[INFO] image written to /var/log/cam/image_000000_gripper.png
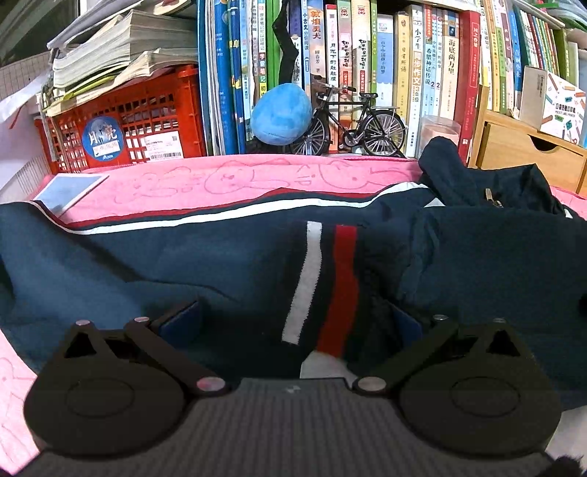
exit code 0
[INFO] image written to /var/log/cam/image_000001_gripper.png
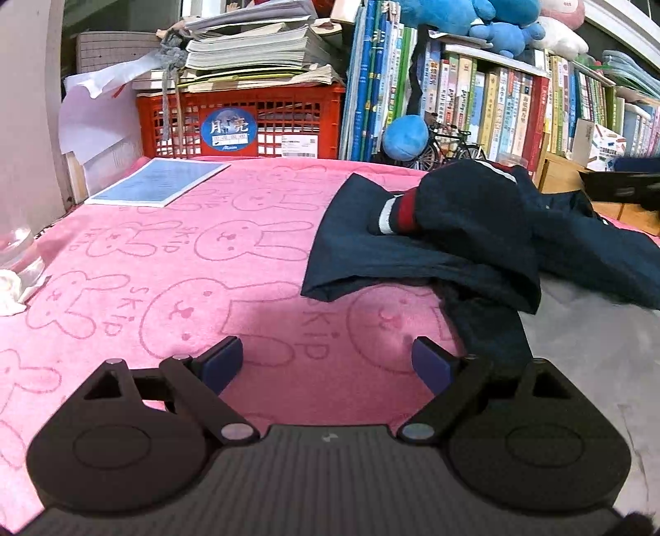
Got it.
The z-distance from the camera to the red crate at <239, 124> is 17.7 inches.
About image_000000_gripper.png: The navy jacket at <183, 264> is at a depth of 7.1 inches.
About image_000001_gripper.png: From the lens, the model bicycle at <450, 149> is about 18.7 inches away.
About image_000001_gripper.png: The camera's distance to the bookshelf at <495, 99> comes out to 16.8 inches.
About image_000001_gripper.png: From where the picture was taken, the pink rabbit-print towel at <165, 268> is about 8.7 inches away.
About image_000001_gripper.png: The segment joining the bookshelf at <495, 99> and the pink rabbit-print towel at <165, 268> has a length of 21.8 inches.
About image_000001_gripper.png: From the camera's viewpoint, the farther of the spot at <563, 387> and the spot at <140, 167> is the spot at <140, 167>.
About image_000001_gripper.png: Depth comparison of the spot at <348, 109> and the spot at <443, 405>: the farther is the spot at <348, 109>.
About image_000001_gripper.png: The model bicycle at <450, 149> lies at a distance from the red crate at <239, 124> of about 13.9 inches.
